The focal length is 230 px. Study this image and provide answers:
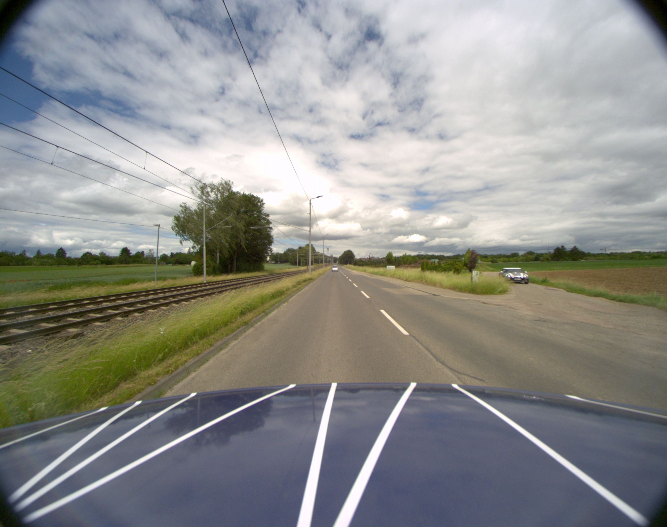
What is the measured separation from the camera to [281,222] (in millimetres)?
25540

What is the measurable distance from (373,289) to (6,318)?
53.2ft

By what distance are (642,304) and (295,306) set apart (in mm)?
14223

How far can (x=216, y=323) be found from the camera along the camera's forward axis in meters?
5.26

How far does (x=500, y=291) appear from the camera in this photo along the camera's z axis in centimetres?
1292

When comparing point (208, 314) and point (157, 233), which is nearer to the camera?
point (208, 314)

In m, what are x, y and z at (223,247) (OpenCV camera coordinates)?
(-17.48, -2.95, 36.78)

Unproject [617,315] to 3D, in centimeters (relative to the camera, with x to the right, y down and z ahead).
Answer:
(938, 163, 778)

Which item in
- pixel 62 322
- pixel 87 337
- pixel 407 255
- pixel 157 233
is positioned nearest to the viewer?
pixel 87 337

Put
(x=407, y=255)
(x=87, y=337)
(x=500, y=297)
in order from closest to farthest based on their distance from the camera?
(x=87, y=337) → (x=500, y=297) → (x=407, y=255)

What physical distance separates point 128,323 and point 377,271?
119 ft

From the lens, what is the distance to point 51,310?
967cm

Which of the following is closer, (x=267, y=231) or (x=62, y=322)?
(x=62, y=322)

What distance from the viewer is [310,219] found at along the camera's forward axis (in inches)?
998

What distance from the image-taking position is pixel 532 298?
37.1 ft

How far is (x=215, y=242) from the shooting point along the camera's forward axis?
35.7 m

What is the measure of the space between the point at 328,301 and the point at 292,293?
359 cm

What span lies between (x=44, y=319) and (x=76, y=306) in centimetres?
368

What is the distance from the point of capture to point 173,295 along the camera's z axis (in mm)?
14099

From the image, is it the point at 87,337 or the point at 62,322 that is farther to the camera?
the point at 62,322

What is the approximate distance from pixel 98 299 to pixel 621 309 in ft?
74.0

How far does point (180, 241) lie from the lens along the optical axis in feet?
130

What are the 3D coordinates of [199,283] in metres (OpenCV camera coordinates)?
(-14.37, 1.81, 24.88)
